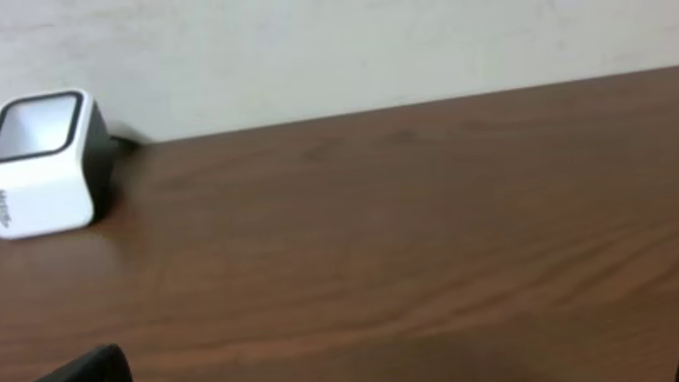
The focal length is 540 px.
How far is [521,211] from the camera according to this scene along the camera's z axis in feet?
1.328

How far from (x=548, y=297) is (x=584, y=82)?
369mm

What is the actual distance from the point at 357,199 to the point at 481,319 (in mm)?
170

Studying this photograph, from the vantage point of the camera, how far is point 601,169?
1.438ft

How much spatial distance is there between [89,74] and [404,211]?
1.213 feet

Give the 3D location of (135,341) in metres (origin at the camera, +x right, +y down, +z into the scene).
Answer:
(-0.127, 0.095, 0.354)

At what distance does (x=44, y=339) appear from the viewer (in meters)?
0.369

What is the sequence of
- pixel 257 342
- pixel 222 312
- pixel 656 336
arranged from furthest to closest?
pixel 222 312 > pixel 257 342 > pixel 656 336

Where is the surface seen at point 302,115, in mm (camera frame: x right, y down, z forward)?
(-39, -84, 615)

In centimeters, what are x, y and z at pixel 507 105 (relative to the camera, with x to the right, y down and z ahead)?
(18.4, -9.3, 57.4)

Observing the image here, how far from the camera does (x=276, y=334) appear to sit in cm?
33.8

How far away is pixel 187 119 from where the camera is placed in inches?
24.04

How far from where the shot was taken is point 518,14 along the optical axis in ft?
1.864

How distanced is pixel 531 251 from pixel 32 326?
1.122 feet

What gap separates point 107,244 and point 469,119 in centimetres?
35.9

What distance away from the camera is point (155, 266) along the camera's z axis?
421 millimetres

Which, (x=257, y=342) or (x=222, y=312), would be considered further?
(x=222, y=312)

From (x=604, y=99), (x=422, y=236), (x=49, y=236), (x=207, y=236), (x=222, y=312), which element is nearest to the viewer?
(x=222, y=312)

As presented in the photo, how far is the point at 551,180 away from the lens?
1.427ft

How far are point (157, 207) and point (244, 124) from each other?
0.160m

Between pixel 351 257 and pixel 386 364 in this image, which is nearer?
pixel 386 364

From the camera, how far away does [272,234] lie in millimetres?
431

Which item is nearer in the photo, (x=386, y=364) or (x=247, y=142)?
(x=386, y=364)
